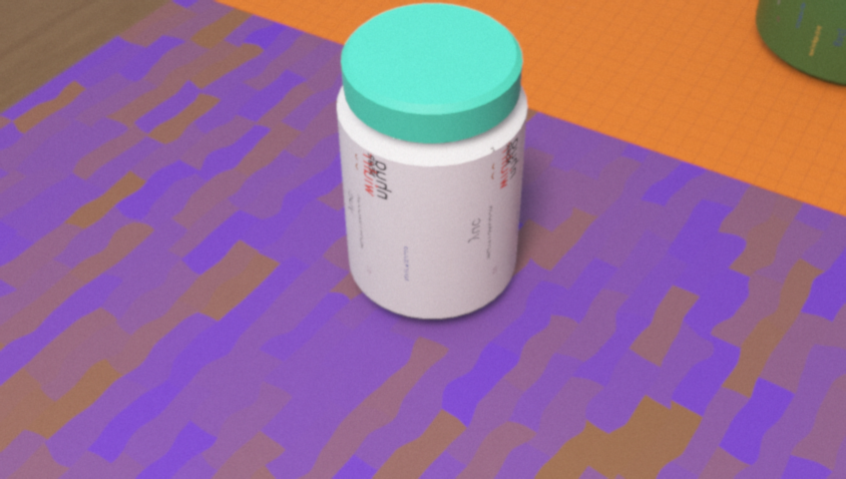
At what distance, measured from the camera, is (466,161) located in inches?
13.44

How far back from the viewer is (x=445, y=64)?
34.2cm

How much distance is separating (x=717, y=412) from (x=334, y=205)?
164 mm

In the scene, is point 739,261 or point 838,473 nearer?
point 838,473

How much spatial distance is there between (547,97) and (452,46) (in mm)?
142

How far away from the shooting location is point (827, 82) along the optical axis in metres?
0.487

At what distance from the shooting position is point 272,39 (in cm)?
51.6

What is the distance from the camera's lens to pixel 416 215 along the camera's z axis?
0.356 metres

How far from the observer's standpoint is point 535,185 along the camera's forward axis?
1.465 ft

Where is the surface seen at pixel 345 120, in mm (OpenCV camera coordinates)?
(-24, -37, 353)

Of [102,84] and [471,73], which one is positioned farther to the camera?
[102,84]

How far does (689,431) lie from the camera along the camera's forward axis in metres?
0.365

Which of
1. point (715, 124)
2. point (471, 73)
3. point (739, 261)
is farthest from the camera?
point (715, 124)

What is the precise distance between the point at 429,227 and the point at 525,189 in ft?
0.313

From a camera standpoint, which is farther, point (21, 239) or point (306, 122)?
point (306, 122)

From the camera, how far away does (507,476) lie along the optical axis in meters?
0.353

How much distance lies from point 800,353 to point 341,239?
0.169m

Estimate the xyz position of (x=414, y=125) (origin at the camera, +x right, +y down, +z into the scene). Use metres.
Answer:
(-0.002, -0.034, 0.333)

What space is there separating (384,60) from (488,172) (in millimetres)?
47

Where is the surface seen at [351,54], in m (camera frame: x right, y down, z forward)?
(-0.022, -0.057, 0.346)

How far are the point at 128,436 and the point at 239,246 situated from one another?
0.292ft

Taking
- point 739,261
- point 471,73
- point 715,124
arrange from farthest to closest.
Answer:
point 715,124 > point 739,261 > point 471,73

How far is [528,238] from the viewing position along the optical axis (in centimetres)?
42.6
